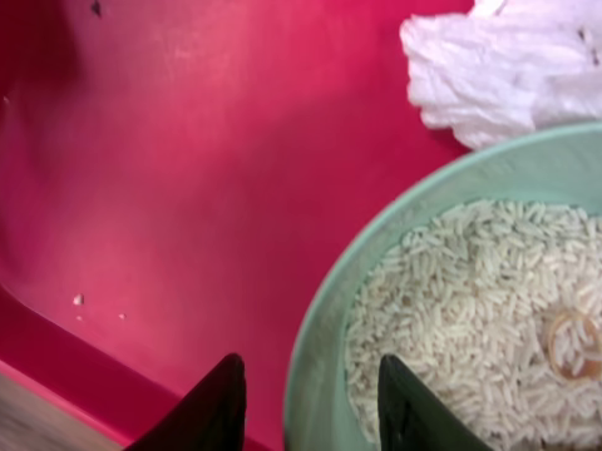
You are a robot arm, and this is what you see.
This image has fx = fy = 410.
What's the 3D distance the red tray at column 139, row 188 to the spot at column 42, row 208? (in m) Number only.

0.036

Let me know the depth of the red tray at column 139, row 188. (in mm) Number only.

133

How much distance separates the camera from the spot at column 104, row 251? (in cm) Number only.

13.7

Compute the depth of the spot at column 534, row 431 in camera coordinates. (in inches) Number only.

4.1

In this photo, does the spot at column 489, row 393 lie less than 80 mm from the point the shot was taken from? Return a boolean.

false

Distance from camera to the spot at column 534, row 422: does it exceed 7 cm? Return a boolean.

true

